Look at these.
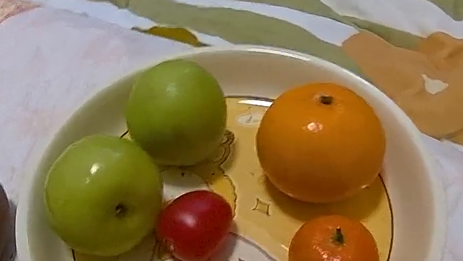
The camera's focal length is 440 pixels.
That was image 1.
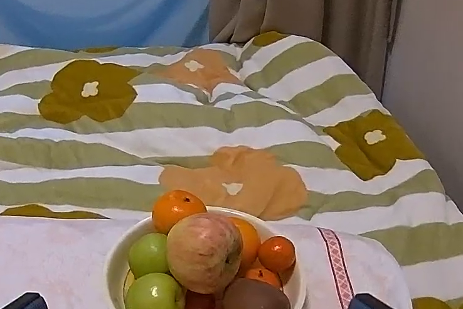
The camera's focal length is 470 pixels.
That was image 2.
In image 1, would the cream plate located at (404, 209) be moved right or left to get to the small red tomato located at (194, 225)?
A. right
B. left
B. left
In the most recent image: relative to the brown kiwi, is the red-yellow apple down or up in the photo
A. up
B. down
A. up
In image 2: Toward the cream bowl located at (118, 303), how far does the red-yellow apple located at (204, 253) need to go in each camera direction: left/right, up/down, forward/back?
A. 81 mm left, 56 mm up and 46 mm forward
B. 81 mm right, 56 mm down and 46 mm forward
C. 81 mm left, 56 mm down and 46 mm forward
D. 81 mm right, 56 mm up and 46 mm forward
C. 81 mm left, 56 mm down and 46 mm forward
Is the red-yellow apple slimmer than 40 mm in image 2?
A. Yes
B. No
B. No
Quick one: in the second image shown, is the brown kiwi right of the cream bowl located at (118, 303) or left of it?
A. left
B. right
B. right
